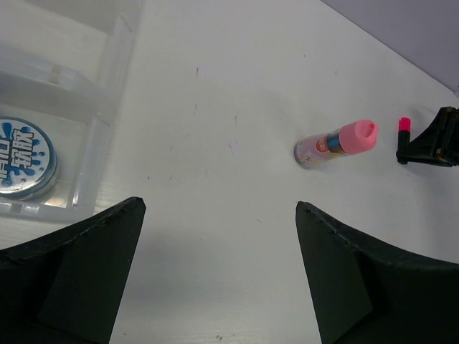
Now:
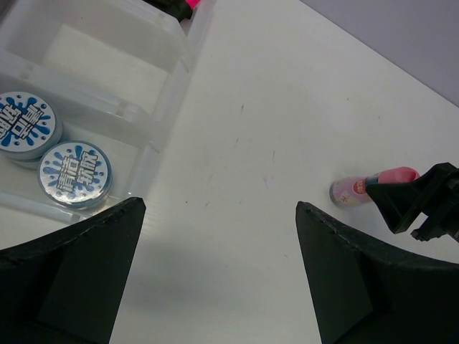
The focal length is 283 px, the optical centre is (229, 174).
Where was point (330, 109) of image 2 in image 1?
[287, 67]
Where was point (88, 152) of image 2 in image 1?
[20, 129]
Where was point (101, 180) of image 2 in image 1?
[42, 161]
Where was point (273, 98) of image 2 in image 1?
[229, 58]
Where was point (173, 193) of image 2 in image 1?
[132, 170]
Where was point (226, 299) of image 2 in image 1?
[203, 272]
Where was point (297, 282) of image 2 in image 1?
[271, 244]
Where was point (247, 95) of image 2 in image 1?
[200, 56]
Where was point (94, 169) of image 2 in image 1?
[31, 149]
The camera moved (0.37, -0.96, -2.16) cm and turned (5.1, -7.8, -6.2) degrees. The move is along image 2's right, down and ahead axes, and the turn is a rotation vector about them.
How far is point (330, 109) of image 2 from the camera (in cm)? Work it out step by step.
Match in image 1: (287, 67)
Lens distortion: small
With the camera's turn undone = (287, 67) rotated by (-5.1, 7.8, 6.2) degrees = (336, 100)
Shift in y = 100 - 109 = -9 px, too small to triangulate
Estimated depth ≈ 50.2 cm
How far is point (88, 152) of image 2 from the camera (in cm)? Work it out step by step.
Match in image 1: (20, 129)
Lens distortion: small
With the camera's turn undone = (20, 129) rotated by (-5.1, 7.8, 6.2) degrees = (81, 139)
Shift in y = 139 - 152 = -13 px
Pixels from centre = 139 - 174 = -35 px
Depth = (focal length · move down - pixels from centre · move ahead) / shift = (283 · (-0.96) - (-35) · (-2.16)) / (-13) = (-271.68 - 75.6) / (-13) = -347.28 / (-13) = 26.7 cm
